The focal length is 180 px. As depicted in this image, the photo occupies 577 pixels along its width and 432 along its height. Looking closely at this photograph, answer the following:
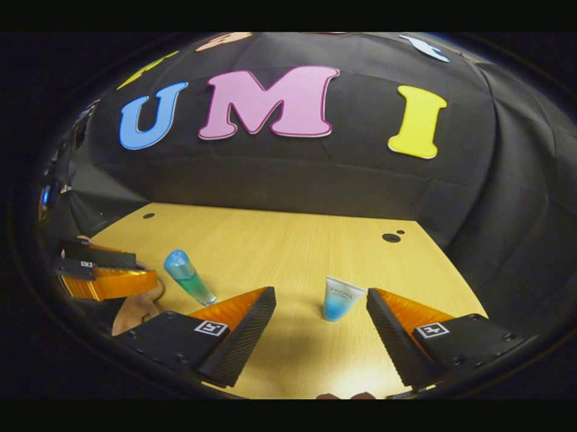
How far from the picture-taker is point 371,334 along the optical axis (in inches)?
7.63

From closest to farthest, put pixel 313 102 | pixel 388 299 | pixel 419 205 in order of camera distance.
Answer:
1. pixel 388 299
2. pixel 313 102
3. pixel 419 205

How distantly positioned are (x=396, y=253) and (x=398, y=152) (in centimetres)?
33.4

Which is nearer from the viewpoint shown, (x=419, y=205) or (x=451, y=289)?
(x=451, y=289)

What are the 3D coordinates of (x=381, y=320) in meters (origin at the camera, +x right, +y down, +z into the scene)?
(0.060, 0.079, 0.090)

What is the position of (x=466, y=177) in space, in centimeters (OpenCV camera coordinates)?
(63.8, -19.3, 39.5)

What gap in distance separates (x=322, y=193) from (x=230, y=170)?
0.306 metres

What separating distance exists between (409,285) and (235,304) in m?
0.349

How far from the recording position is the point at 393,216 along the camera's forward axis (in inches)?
22.41

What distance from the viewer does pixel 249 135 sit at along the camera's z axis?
0.464 meters

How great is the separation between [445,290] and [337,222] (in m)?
0.391

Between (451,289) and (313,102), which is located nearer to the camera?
(451,289)

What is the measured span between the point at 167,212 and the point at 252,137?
1.505ft

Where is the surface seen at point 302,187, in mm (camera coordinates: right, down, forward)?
(41, -99, 553)

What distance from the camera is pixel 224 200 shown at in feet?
2.033

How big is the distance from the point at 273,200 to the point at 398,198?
1.362ft

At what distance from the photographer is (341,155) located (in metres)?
0.471

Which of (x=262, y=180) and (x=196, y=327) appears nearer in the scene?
(x=196, y=327)

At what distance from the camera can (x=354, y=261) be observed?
37.6 centimetres

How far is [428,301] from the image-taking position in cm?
23.5

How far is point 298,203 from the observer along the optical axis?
590 millimetres

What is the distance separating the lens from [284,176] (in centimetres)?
53.9

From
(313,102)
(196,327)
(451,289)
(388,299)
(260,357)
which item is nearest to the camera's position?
(196,327)
